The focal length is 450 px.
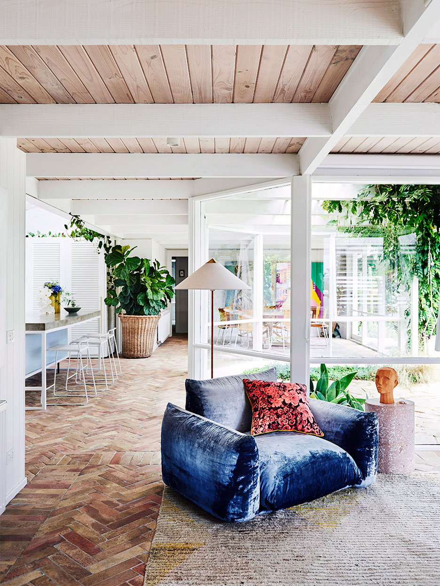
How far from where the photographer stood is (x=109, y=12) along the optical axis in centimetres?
163

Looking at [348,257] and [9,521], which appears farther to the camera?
[348,257]

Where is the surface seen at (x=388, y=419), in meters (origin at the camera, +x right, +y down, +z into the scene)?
(1.20, 0.90, 3.22)

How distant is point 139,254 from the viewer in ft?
29.2

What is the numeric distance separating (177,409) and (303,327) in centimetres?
134

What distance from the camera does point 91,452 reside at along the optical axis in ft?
11.9

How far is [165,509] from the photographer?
2.67 meters

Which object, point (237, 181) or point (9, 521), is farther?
point (237, 181)

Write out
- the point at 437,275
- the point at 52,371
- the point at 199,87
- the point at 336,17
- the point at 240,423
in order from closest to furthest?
the point at 336,17 < the point at 199,87 < the point at 240,423 < the point at 437,275 < the point at 52,371

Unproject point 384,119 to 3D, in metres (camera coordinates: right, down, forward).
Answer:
(0.97, -1.03, 2.67)

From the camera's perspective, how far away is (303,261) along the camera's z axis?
3.74 metres

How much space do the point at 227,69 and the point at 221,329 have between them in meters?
2.57

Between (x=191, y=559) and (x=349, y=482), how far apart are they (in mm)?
1147

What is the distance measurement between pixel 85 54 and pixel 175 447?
7.18 feet

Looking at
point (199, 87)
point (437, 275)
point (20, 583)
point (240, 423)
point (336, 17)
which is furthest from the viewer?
point (437, 275)

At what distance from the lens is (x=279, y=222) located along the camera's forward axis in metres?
3.93

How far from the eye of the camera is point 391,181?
12.3 ft

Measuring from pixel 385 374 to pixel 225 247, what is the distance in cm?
183

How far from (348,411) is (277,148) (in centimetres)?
205

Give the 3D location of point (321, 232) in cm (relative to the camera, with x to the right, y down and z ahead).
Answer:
(86, -51, 380)

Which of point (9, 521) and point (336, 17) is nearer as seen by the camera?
point (336, 17)

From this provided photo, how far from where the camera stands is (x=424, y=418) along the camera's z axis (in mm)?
3803

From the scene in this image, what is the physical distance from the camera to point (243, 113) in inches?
104
